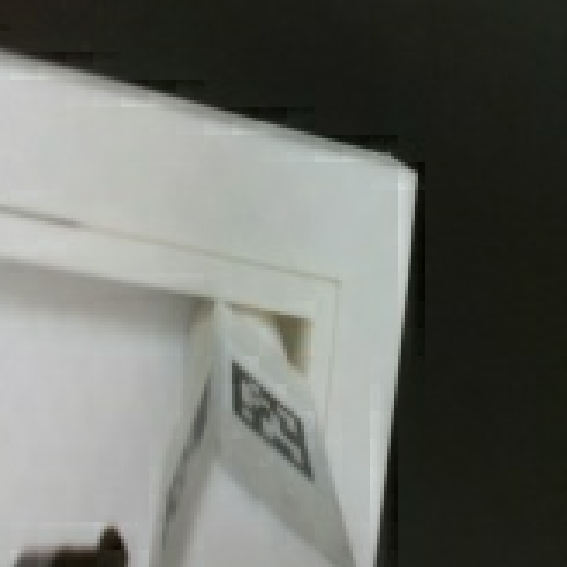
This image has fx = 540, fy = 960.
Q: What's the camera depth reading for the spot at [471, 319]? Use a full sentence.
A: The distance between the lens and the spot at [471, 319] is 19.1cm.
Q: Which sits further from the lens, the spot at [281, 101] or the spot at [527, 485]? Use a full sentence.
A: Measured from the camera, the farther of the spot at [527, 485] and the spot at [281, 101] is the spot at [527, 485].
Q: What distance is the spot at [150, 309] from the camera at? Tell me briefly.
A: The spot at [150, 309] sits 17.7cm from the camera.
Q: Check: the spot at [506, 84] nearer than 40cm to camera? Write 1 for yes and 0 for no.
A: 1
